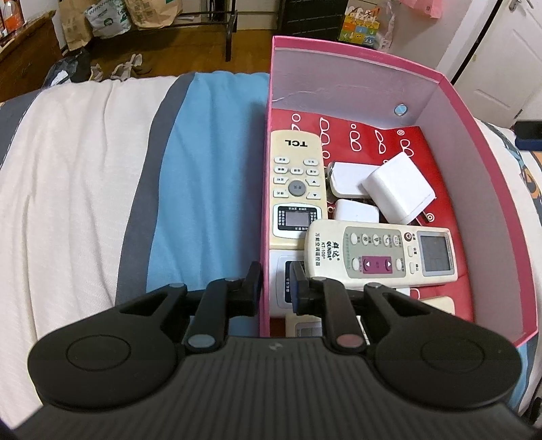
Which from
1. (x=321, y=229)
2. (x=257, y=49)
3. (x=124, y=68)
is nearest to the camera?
(x=321, y=229)

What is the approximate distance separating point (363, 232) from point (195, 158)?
0.18 metres

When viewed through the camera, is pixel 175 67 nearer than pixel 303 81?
No

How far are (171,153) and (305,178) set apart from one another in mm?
148

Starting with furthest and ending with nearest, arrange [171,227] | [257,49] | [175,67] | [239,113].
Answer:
[257,49] > [175,67] > [239,113] > [171,227]

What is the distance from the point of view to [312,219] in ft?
0.72

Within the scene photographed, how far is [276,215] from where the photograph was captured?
0.22 metres

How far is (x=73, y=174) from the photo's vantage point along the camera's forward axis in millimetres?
229

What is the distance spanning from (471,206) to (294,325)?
8.10 inches

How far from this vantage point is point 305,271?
182 mm

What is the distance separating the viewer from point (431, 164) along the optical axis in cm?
25.5

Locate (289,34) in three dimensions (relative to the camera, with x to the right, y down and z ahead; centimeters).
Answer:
(8.9, -98.5, 116.7)

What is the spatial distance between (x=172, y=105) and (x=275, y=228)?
0.726 feet

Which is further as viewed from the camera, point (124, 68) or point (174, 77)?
point (124, 68)

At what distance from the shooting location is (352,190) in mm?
229

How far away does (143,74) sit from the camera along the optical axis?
0.96 m

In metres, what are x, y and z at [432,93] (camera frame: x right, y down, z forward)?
(0.198, -0.146, 0.247)

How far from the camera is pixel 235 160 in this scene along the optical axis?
0.27 m

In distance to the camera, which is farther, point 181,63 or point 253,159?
point 181,63

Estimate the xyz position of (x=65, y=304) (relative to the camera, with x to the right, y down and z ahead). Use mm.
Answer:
(-197, 89, 167)

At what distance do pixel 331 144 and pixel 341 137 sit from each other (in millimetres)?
18

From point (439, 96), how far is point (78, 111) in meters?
0.50

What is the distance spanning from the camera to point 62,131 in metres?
0.26
